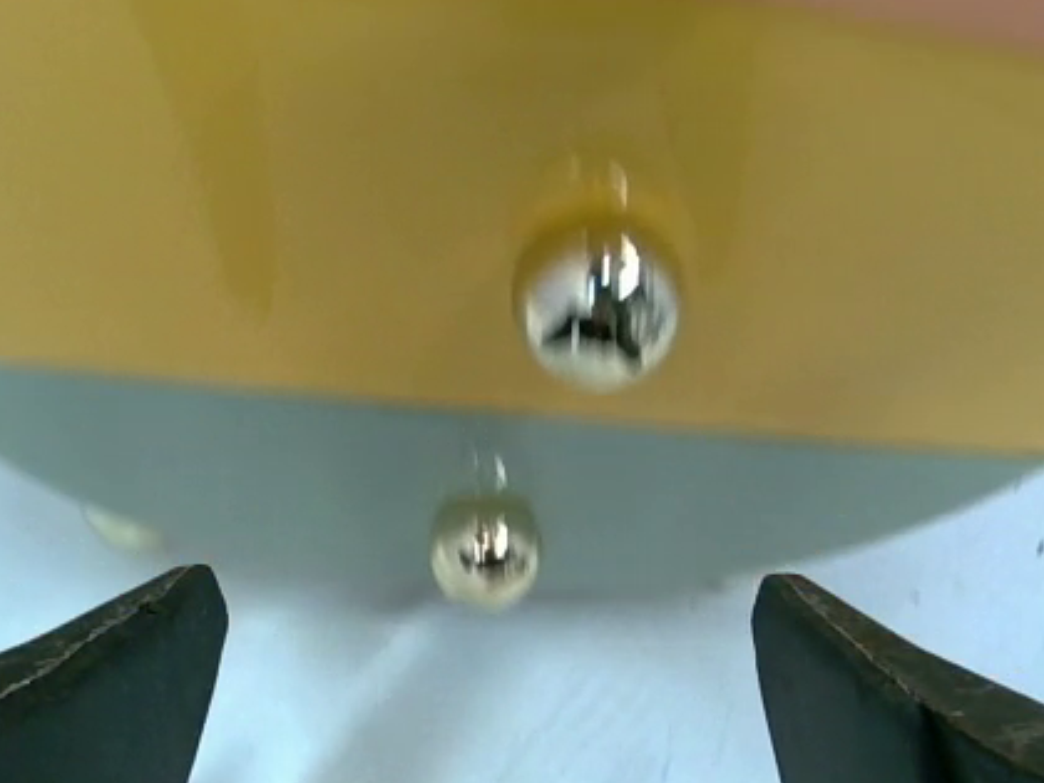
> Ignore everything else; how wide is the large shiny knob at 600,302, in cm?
About 2.1 cm.
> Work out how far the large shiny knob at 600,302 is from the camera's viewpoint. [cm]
About 12.3 cm.
